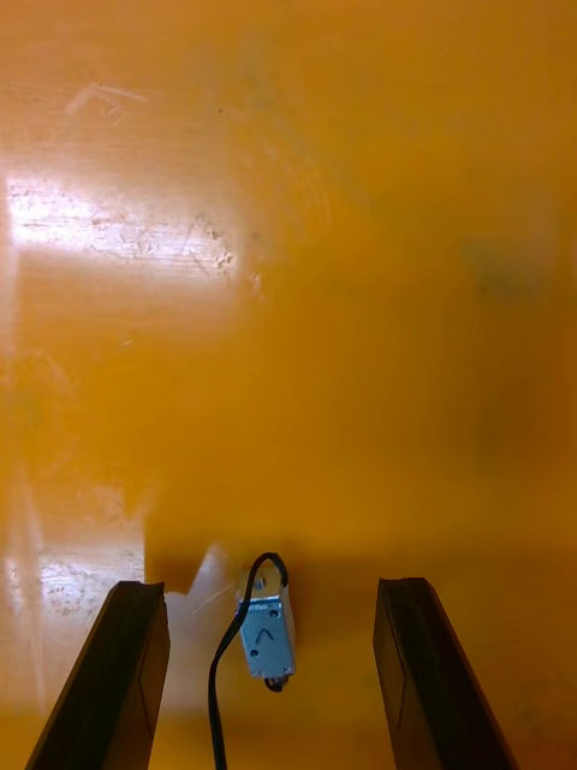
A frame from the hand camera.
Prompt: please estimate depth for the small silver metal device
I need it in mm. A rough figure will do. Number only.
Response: 100

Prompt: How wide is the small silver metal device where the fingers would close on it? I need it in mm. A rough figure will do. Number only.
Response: 11

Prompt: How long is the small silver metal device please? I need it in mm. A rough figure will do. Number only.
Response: 25

